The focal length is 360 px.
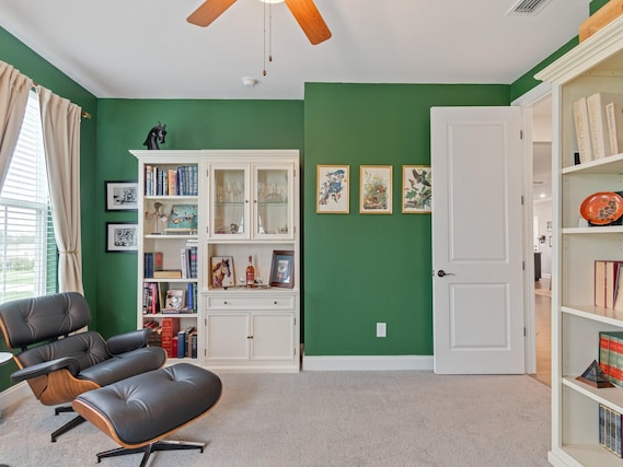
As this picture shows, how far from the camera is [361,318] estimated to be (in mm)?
3408

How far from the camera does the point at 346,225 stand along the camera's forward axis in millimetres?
3414

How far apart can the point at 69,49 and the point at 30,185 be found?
1.11m

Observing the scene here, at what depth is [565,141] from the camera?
6.60 feet

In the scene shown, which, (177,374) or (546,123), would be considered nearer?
(177,374)

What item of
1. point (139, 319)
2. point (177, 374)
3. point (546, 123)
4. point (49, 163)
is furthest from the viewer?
point (546, 123)

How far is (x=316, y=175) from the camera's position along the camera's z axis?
340 centimetres

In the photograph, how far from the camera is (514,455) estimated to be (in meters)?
2.09

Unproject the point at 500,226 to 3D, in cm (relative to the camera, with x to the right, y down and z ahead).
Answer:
(167, -6, 325)

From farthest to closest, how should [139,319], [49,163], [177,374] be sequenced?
[139,319] → [49,163] → [177,374]

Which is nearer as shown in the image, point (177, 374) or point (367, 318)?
point (177, 374)

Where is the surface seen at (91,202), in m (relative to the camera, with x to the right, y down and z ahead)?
(-2.26, -0.31, 3.62)

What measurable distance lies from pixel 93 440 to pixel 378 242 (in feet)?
8.55

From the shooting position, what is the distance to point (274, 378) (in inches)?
124

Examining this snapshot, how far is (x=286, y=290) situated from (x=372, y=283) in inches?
32.1

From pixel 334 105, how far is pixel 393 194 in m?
1.01

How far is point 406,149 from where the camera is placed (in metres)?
3.45

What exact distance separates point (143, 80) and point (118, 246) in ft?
5.49

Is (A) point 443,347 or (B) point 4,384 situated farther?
(A) point 443,347

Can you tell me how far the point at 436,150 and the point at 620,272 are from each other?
5.75 feet

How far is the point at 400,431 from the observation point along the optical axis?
2313 mm

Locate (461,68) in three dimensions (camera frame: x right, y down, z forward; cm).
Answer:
(130, -144, 320)

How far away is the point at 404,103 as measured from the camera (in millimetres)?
3456
